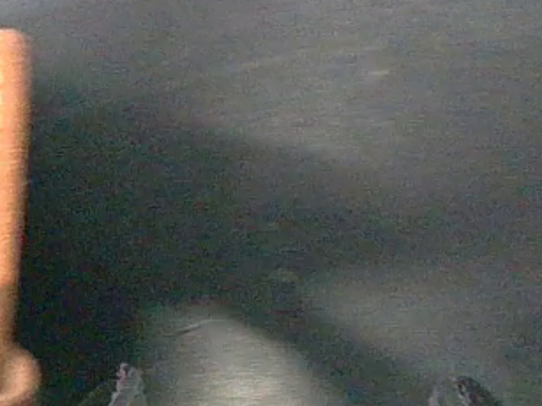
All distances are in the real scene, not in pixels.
Q1. How far apart, point to point, are the point at (248, 295) and the point at (398, 330)?
A1. 0.027 meters

Q2. How far apart, point to point, are the point at (106, 267) and the point at (267, 237)?
A2. 0.033 meters

Q3. How far apart, point to point, are the point at (528, 135) and the point at (200, 39)?
A3. 0.059 meters

Q4. Does the point at (398, 330) lie beyond 0.078 meters of the camera?
A4. Yes

Q5. How far from the camera would you say the point at (528, 135) is?
A5. 0.108 meters

Q6. Where along the depth axis is the point at (248, 295), counting from the camera?
A6. 0.123 meters

Q7. Looking at this photo, what's the depth of the point at (200, 39)?
A7. 0.125 meters

